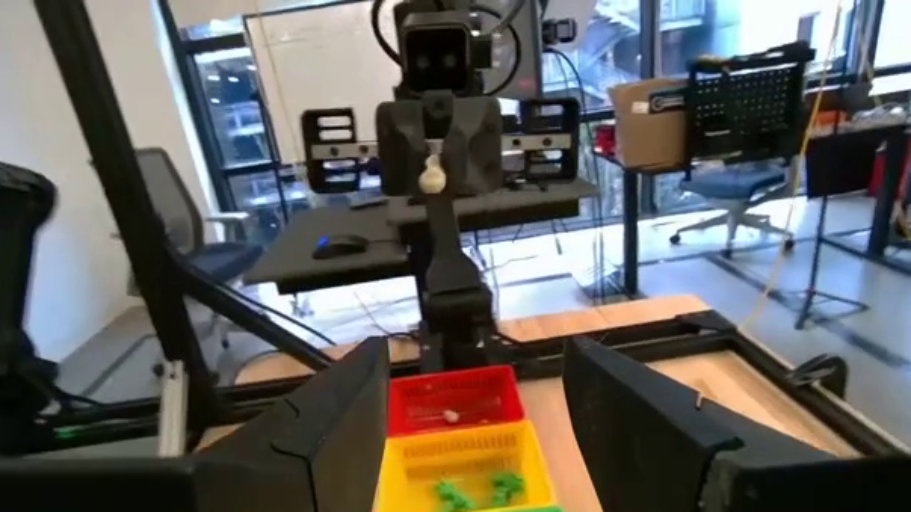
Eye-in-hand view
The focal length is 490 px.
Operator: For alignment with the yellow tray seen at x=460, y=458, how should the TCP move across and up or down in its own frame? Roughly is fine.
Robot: right by 13 millimeters / down by 307 millimeters
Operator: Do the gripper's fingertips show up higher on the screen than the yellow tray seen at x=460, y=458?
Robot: yes
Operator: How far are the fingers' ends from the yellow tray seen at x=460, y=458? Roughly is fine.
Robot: 438 millimeters
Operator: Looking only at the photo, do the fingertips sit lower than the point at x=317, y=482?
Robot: no
